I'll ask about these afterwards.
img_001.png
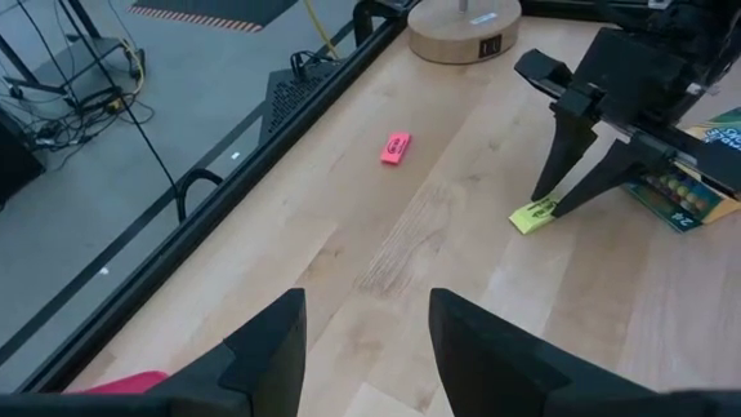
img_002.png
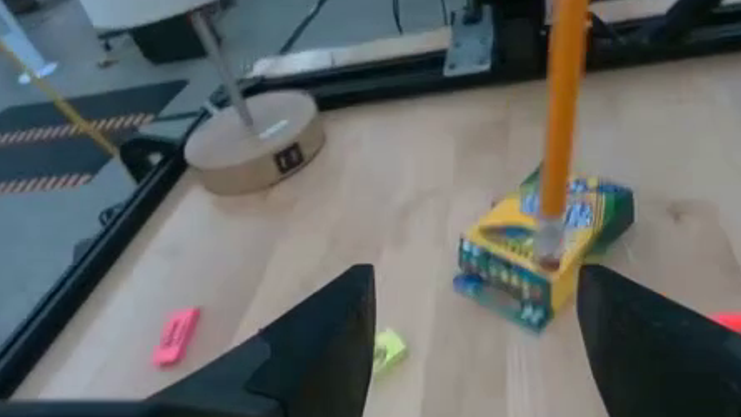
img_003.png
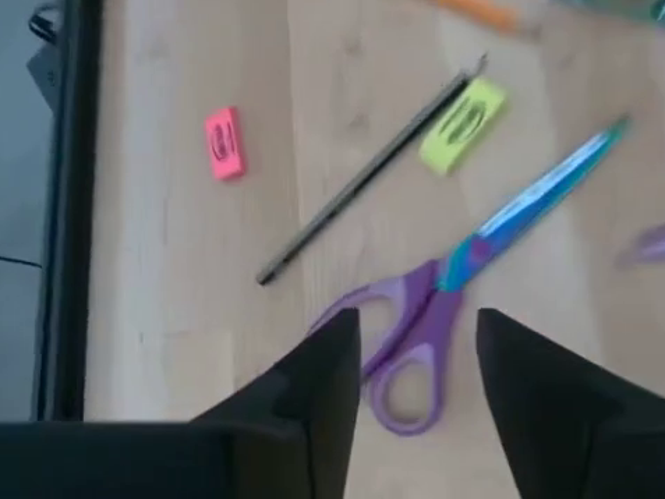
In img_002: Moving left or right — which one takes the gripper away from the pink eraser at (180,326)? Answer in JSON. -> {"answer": "right"}
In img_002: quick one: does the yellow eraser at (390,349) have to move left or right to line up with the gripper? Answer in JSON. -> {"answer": "right"}
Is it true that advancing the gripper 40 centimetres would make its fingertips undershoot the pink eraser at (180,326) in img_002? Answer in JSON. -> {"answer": false}
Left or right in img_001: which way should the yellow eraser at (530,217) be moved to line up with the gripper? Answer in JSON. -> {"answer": "left"}
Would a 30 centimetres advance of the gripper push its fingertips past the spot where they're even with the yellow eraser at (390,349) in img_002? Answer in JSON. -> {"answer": true}
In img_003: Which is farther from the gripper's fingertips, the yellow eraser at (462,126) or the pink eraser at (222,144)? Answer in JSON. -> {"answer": "pink eraser"}
